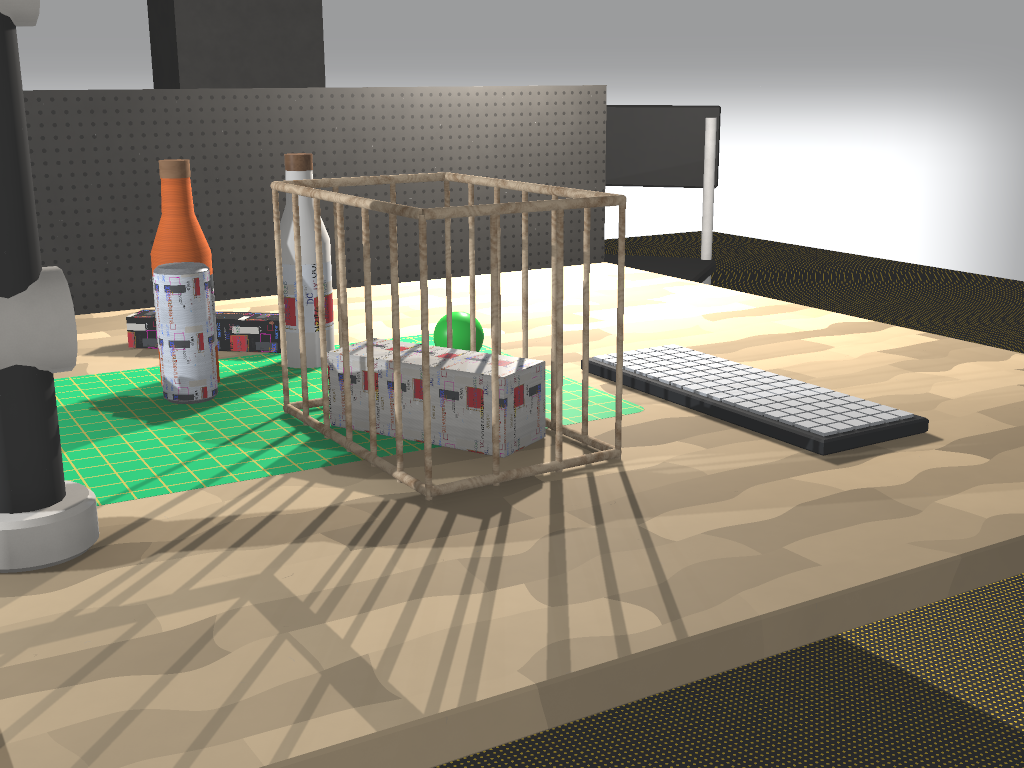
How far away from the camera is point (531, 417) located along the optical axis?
3.368ft

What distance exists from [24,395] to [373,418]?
286 millimetres

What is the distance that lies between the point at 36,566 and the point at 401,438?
0.930 ft

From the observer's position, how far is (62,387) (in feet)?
4.044

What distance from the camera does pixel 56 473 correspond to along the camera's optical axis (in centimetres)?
79.2

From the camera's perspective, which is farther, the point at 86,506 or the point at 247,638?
the point at 86,506

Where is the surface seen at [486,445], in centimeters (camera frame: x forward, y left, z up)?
(100.3, 2.2, -5.2)

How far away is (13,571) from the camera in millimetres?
769

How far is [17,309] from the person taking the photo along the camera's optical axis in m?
0.744

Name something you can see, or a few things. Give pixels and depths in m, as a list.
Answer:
- bottle (303, 171): 1.273 m
- keyboard (760, 399): 1.110 m

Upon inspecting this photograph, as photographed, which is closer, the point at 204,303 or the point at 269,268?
the point at 204,303

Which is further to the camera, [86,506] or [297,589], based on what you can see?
[86,506]

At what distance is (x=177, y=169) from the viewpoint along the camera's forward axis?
1182 millimetres

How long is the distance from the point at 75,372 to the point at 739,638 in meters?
0.872

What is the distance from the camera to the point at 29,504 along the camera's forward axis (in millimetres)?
778

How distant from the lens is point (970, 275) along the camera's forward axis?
562.8 centimetres

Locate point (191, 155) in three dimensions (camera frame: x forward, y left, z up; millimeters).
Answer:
(1668, 451, 322)

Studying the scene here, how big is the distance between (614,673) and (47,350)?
412 mm
